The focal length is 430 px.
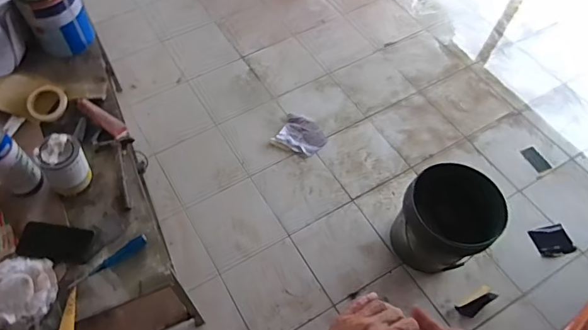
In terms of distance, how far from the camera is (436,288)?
1.584 m

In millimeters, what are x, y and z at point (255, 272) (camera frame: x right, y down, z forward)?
(-144, 395, 1571)

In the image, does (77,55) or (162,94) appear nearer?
(77,55)

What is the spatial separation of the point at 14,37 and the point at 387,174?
4.662 feet

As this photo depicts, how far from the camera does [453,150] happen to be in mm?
1961

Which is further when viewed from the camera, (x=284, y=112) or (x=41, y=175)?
(x=284, y=112)

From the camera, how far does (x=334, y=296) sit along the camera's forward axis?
1.554 m

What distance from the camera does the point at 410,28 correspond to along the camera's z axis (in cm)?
220.4

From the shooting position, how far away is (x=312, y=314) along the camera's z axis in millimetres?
1516

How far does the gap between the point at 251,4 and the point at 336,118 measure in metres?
0.804

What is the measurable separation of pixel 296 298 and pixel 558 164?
1.242 m

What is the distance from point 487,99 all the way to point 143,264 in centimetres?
175.8

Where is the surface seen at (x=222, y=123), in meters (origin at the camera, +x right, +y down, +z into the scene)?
(-0.315, -0.184, 1.868)

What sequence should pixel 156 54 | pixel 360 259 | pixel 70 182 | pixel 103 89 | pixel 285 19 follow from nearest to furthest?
pixel 70 182, pixel 103 89, pixel 360 259, pixel 156 54, pixel 285 19

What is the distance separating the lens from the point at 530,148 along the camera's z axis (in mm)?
1955

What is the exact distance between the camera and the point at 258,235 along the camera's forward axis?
1.645 metres

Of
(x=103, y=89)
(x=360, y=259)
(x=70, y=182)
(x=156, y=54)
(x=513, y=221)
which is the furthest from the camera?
(x=156, y=54)

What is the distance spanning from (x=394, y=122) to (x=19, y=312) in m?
1.582

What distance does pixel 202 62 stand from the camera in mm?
2083

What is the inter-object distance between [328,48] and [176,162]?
1.010 m

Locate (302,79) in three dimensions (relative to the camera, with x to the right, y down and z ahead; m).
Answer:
(0.034, -0.406, 2.055)

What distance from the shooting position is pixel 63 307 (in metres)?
0.884

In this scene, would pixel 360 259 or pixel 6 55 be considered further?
pixel 360 259
